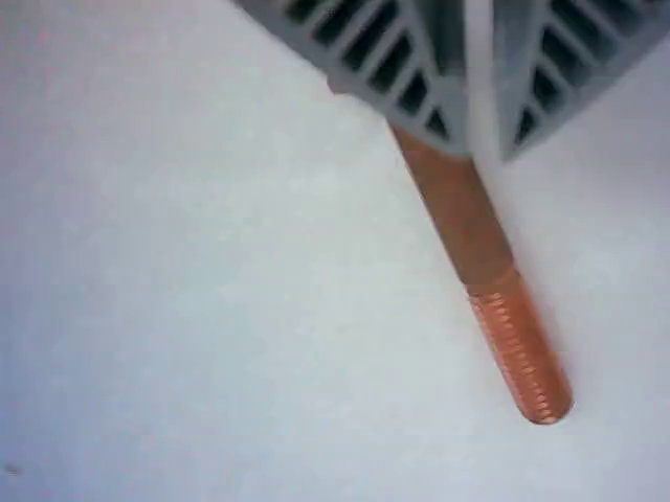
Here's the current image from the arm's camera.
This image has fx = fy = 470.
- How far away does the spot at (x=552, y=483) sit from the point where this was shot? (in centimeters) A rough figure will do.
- 16 centimeters
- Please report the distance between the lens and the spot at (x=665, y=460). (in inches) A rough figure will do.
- 6 inches
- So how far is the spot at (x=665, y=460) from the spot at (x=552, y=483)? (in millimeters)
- 39 millimeters
